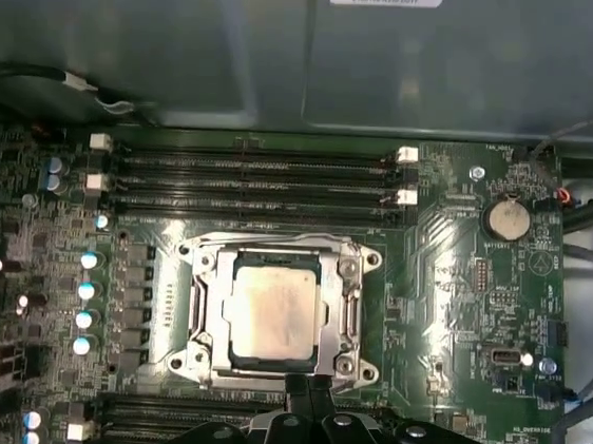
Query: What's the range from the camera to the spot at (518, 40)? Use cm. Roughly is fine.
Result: The spot at (518, 40) sits about 13 cm away.
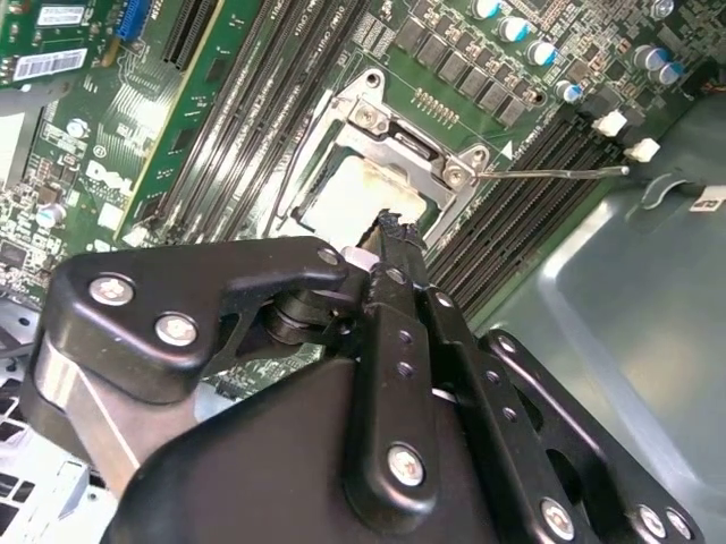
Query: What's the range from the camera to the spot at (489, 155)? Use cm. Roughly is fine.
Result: The spot at (489, 155) sits about 20 cm away.
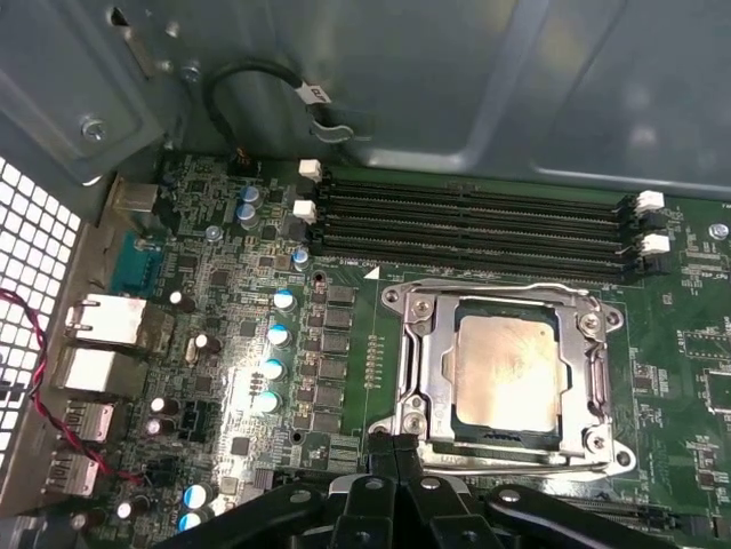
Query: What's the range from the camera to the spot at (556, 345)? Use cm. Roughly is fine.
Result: The spot at (556, 345) sits about 18 cm away.
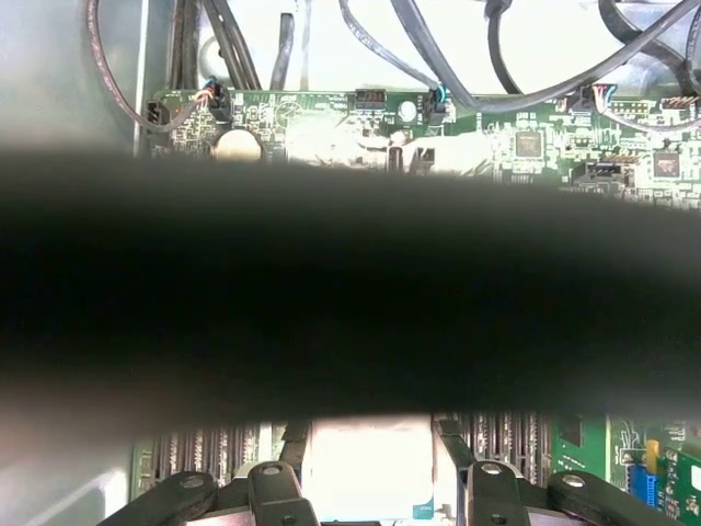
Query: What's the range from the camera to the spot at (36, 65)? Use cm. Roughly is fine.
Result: The spot at (36, 65) sits about 12 cm away.
